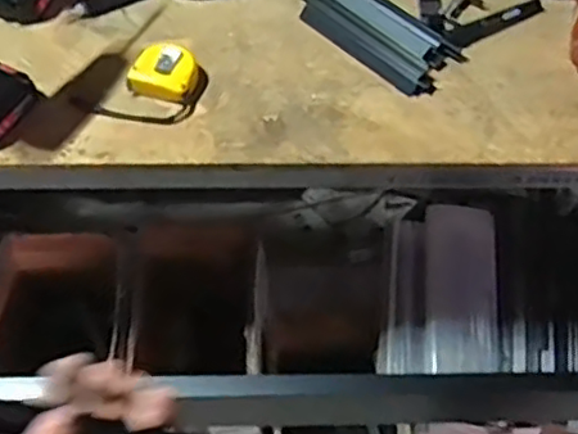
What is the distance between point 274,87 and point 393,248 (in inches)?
17.77

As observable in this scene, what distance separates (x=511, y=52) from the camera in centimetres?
89.3

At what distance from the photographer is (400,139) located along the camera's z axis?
822 millimetres

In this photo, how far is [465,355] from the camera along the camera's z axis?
1.11 m

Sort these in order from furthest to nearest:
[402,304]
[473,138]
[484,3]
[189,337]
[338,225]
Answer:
[338,225], [189,337], [402,304], [484,3], [473,138]

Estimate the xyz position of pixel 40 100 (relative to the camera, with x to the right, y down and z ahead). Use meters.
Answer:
(-0.267, -0.125, 0.847)

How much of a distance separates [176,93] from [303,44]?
0.17m

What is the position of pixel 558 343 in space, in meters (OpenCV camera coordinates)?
(0.408, 0.192, 1.122)

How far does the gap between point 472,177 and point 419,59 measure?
15.0 centimetres

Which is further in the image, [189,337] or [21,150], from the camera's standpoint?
[189,337]

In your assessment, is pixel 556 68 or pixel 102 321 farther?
pixel 102 321

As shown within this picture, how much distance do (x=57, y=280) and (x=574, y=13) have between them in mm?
927

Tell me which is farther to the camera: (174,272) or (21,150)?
(174,272)

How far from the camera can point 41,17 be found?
3.073 feet

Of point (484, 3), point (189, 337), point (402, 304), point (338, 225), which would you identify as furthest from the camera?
point (338, 225)

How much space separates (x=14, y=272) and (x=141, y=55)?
558 millimetres

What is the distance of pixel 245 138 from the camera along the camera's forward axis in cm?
82.4

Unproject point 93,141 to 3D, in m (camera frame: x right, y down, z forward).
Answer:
(-0.207, -0.079, 0.828)

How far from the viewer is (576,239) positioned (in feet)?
3.89

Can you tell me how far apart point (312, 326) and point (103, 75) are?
2.088ft

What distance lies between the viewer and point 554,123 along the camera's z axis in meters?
0.83

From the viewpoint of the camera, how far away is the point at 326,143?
0.82m

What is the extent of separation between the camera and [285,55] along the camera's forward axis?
2.935 feet
